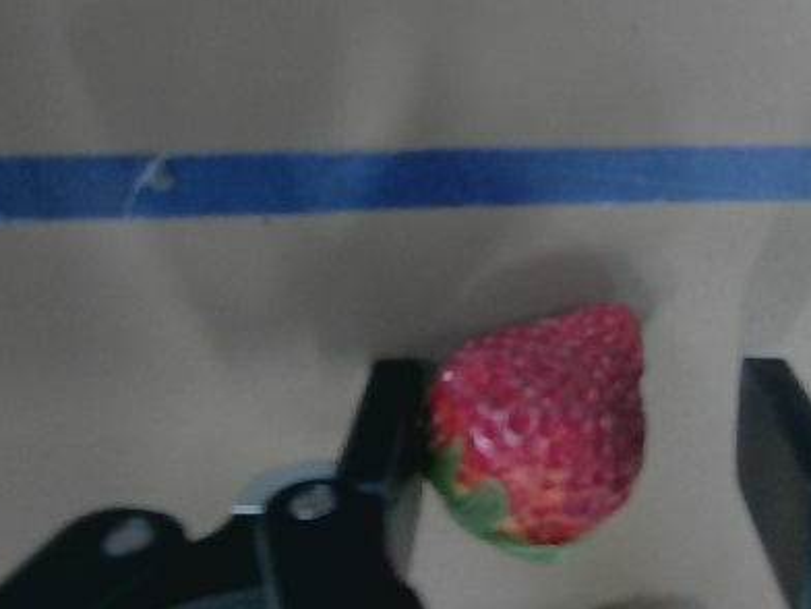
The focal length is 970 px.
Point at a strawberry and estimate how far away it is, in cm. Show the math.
Location: (534, 404)
Endpoints: (537, 322), (537, 558)
Size in pixels = 558 - 322 = 236 px
True size ≈ 3.3 cm
Depth = focal length · true size / size in pixels = 970 · 3.3 / 236 = 13.6 cm
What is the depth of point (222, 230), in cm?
12.6
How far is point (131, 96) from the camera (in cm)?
11.2
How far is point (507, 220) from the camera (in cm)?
13.5
